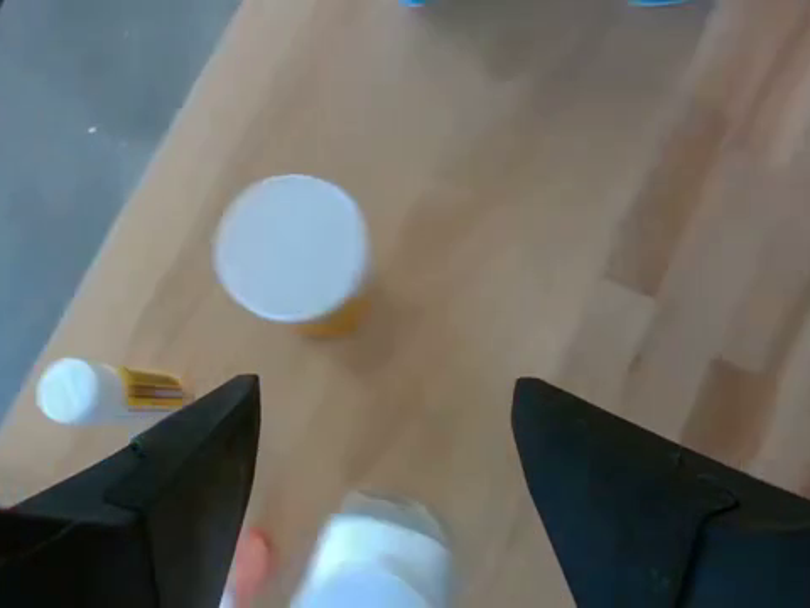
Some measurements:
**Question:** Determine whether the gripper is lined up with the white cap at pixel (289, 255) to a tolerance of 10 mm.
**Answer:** no

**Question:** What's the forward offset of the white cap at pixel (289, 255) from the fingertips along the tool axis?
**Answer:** 2.3 in

